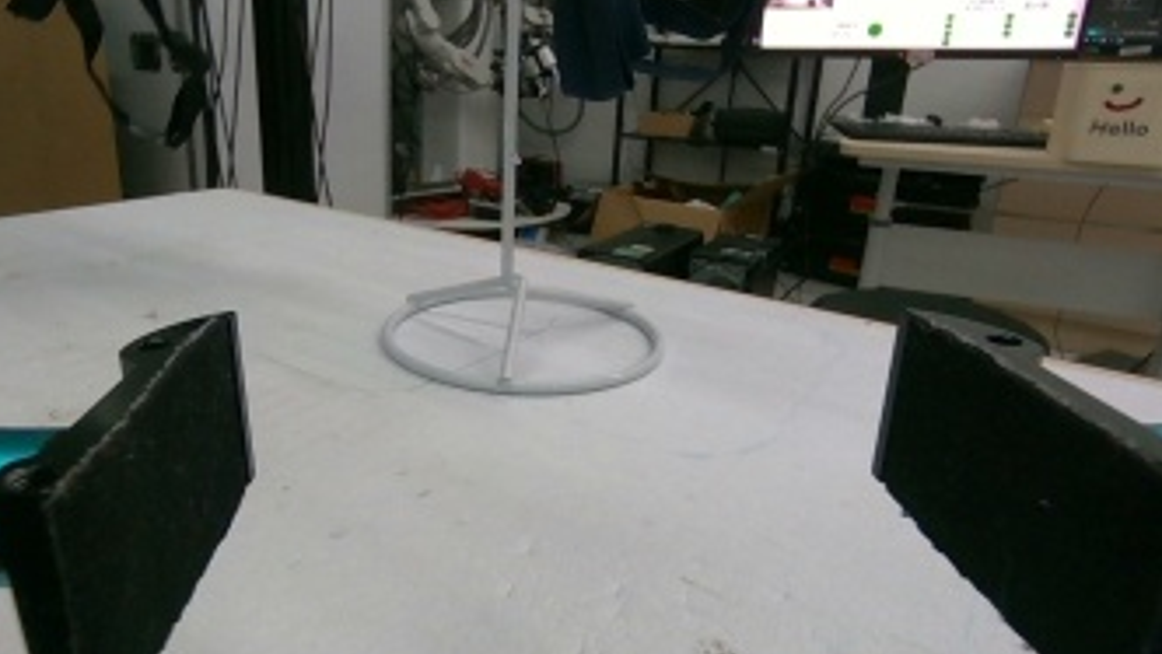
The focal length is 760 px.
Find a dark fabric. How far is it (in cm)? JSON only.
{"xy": [600, 19], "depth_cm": 26.2}
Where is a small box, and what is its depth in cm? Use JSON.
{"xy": [1125, 103], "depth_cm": 111.3}
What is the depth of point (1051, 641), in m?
0.07
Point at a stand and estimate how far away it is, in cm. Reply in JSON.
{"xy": [495, 382], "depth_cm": 32.3}
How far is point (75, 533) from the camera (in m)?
0.06
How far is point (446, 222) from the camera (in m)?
3.02
